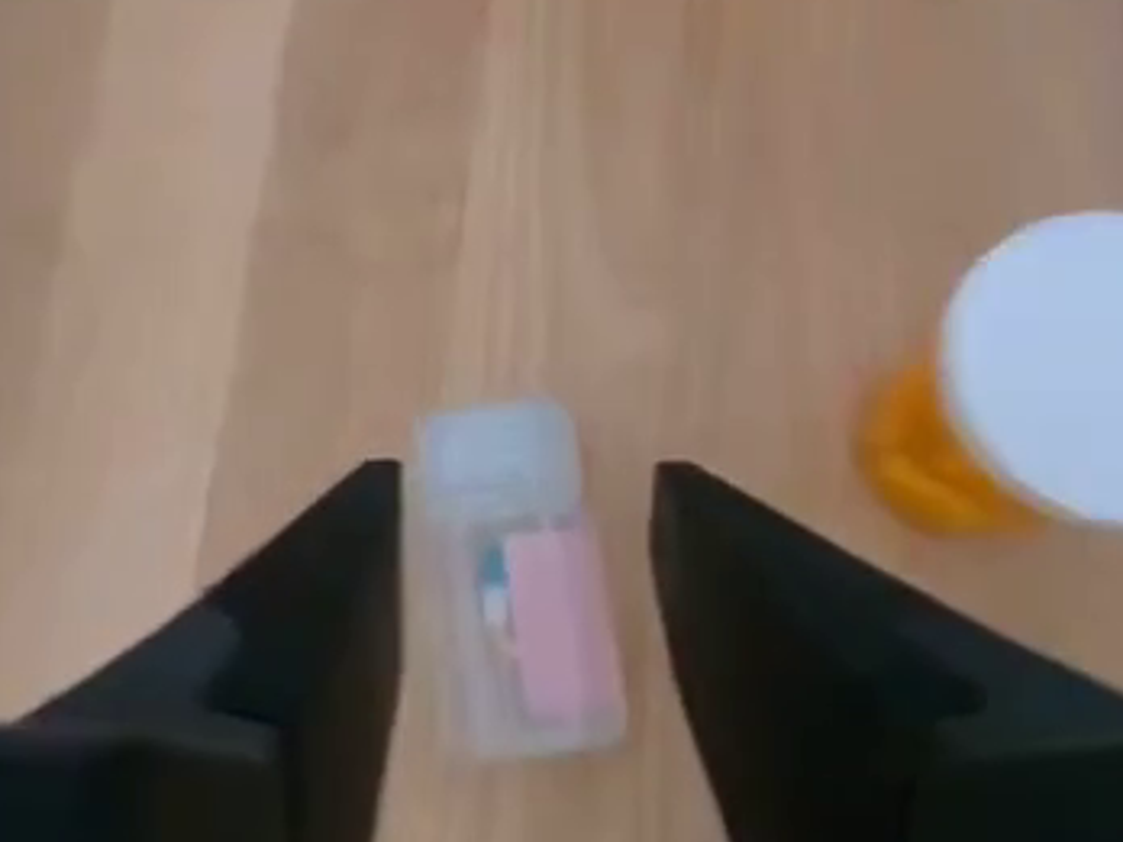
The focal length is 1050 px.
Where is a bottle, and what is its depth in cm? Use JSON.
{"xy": [530, 659], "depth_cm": 20.1}
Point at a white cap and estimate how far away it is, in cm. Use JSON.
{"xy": [1118, 337], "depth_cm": 14.0}
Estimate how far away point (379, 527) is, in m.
0.089
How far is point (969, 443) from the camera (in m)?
0.143
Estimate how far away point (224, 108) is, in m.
0.243
